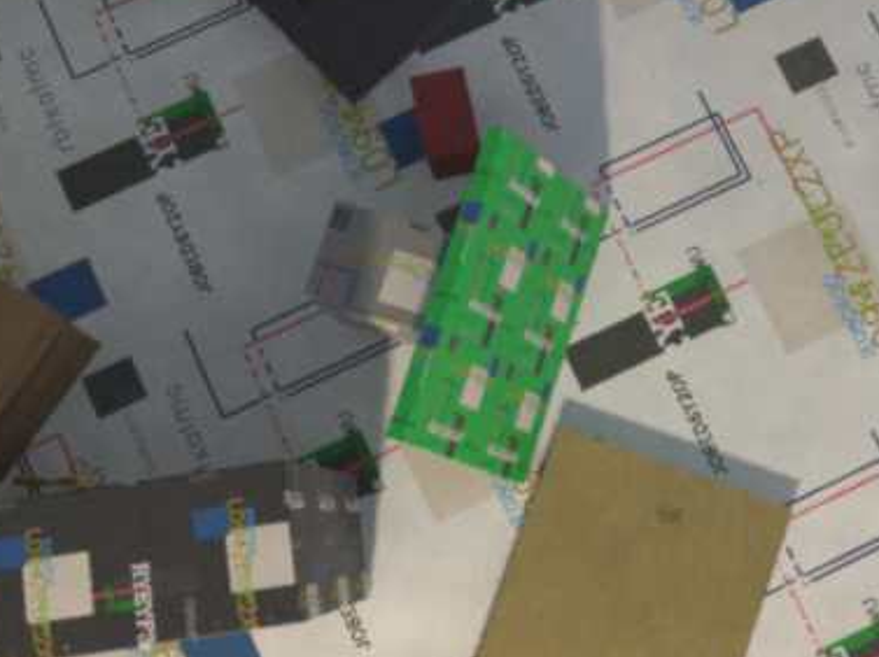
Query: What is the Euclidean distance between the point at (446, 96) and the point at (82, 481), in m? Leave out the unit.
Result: 0.27
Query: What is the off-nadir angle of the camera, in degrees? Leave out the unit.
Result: 9
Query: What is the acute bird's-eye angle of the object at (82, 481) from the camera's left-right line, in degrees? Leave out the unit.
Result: 1
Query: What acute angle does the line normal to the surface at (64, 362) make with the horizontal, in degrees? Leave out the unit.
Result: 0
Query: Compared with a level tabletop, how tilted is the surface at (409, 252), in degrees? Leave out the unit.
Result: 0
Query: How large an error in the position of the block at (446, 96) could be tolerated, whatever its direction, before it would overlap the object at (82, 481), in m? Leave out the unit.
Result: 0.23
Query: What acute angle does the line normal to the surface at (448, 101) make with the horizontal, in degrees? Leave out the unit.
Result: 90
